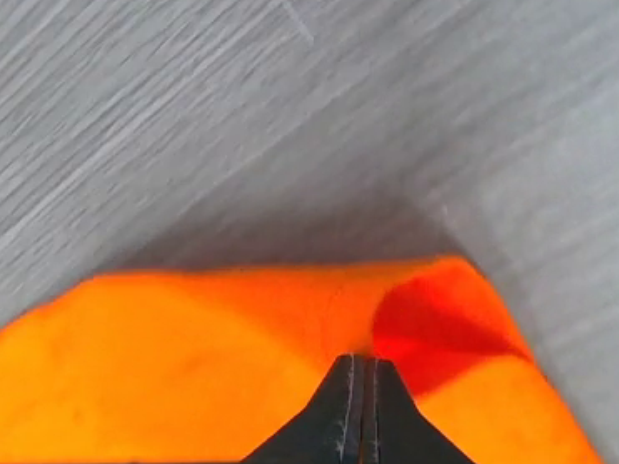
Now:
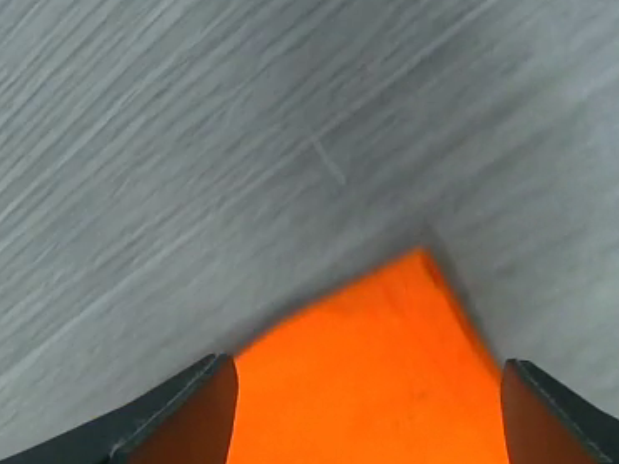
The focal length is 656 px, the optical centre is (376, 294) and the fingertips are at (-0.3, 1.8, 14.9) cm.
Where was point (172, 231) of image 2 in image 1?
[145, 99]
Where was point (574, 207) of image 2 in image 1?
[531, 60]
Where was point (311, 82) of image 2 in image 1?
out of view
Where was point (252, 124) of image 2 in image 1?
out of view
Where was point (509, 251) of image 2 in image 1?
[470, 105]
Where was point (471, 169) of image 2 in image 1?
[433, 23]
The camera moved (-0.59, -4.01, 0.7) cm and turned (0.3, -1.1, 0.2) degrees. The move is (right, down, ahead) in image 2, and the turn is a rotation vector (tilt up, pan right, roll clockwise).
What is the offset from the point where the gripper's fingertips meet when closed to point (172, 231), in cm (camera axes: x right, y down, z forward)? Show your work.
Same point in image 1: (145, 99)
Lens distortion: small
Without the rotation = (145, 99) rotated by (-0.3, 1.1, -0.2) degrees = (159, 105)
Shift in y = 105 − 231 = -126 px
Pixels from centre = 105 − 294 = -189 px
Depth = (focal length × move down − pixels from centre × move ahead) ÷ shift = (656 × (-4.01) − (-189) × 0.7) ÷ (-126) = (-2630.56 − (-132.3)) ÷ (-126) = -2498.26 ÷ (-126) = 19.8 cm
Right of the camera = (x − centre x) × depth ÷ focal length = (172 − 376) × 19.8 ÷ 656 = -6.2 cm
Down from the camera = (y − centre y) × depth ÷ focal length = (231 − 294) × 19.8 ÷ 656 = -1.9 cm
From the fingertips = (right, down, depth) − fingertips = (-6.2, -1.9, 19.8) − (-0.3, 1.8, 14.9) = (-5.9, -3.7, 4.9) cm
Between the fingers? no
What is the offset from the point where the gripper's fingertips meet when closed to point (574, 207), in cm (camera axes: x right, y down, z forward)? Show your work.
Same point in image 1: (531, 60)
Lens distortion: small
Without the rotation = (531, 60) rotated by (-0.3, 1.1, -0.2) degrees = (543, 62)
Shift in y = 62 − 207 = -145 px
Pixels from centre = 62 − 294 = -232 px
Depth = (focal length × move down − pixels from centre × move ahead) ÷ shift = (656 × (-4.01) − (-232) × 0.7) ÷ (-145) = (-2630.56 − (-162.4)) ÷ (-145) = -2468.16 ÷ (-145) = 17.0 cm
Right of the camera = (x − centre x) × depth ÷ focal length = (574 − 376) × 17.0 ÷ 656 = 5.1 cm
Down from the camera = (y − centre y) × depth ÷ focal length = (207 − 294) × 17.0 ÷ 656 = -2.3 cm
From the fingertips = (right, down, depth) − fingertips = (5.1, -2.3, 17.0) − (-0.3, 1.8, 14.9) = (5.4, -4.1, 2.1) cm
Between the fingers? no
